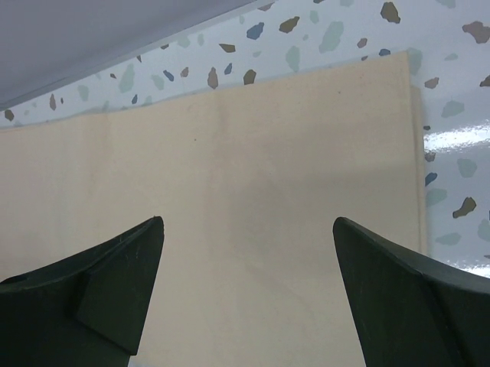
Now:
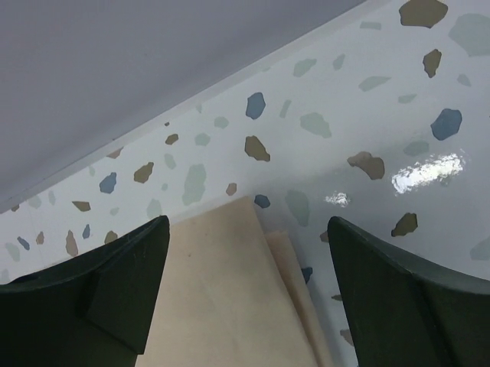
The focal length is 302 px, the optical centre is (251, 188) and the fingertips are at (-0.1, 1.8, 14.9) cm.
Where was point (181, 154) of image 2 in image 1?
[325, 11]
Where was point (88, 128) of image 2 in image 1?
out of view
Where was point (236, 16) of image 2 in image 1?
out of view
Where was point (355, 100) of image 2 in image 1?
out of view
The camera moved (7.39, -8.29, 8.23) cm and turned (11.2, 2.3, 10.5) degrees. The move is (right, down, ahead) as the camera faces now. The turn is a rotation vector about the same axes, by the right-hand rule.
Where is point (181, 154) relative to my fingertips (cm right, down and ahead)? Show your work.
Same point in image 1: (325, 11)
Lens distortion: small
Corrected for the turn = (325, 11) rotated by (-11.2, -2.3, -10.5) degrees = (281, 75)
Disparity in x = 281 - 181 = 100 px
Pixels from centre = 281 - 251 = 30 px
Depth = (focal length * move right - pixels from centre * move ahead) / disparity = (302 * 7.39 - 30 * 8.23) / 100 = (2231.78 - 246.9) / 100 = 1984.88 / 100 = 19.8 cm
Right of the camera = (x - centre x) * depth / focal length = (181 - 251) * 19.8 / 302 = -4.6 cm
Down from the camera = (y - centre y) * depth / focal length = (154 - 188) * 19.8 / 302 = -2.2 cm
From the fingertips = (right, down, depth) - fingertips = (-4.6, -2.2, 19.8) - (-0.1, 1.8, 14.9) = (-4.5, -4.0, 4.9) cm
Would closing now pinch that exact spot? no
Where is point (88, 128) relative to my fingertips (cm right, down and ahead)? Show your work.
Same point in image 1: out of view, so can't triangulate
Depth: about 20.4 cm
Right of the camera = (x - centre x) * depth / focal length = (88 - 251) * 20.4 / 302 = -11.0 cm
Down from the camera = (y - centre y) * depth / focal length = (128 - 188) * 20.4 / 302 = -4.1 cm
From the fingertips = (right, down, depth) - fingertips = (-11.0, -4.1, 20.4) - (-0.1, 1.8, 14.9) = (-10.9, -5.9, 5.5) cm
Would closing now pinch that exact spot? no
